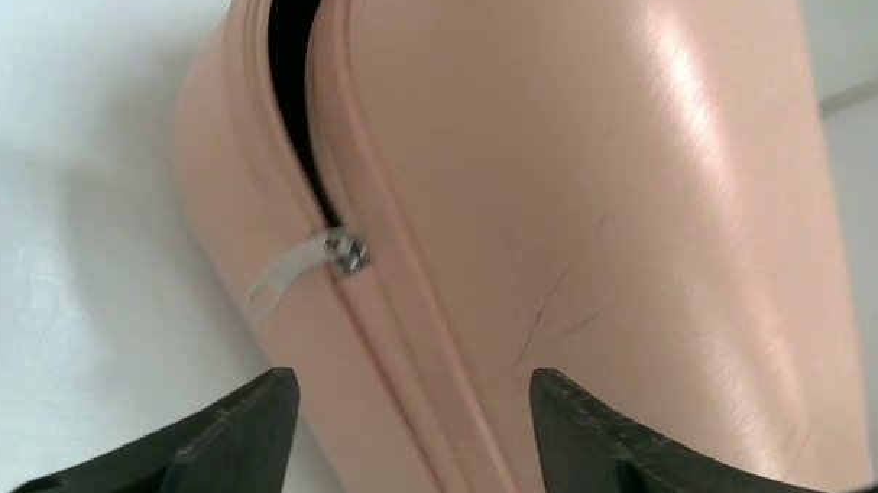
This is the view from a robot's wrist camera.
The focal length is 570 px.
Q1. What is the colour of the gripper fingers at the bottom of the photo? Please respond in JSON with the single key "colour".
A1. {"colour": "black"}

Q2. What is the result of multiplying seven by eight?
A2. Fifty-six

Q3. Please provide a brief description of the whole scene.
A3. A smooth, pinkish-tan case with a partly open zipper rests on a pale surface. The zipper has a silver metal pull, and a few dark scratches mark the case. Two black gripper fingers are visible along the bottom edge.

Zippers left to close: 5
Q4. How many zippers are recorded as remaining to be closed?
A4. 5 zippers

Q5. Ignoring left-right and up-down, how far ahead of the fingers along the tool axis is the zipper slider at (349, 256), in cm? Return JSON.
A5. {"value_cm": 5.4}

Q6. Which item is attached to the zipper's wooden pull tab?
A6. None; the pull tab is metal, not wooden.

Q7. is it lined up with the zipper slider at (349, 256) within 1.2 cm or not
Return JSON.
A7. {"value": false}

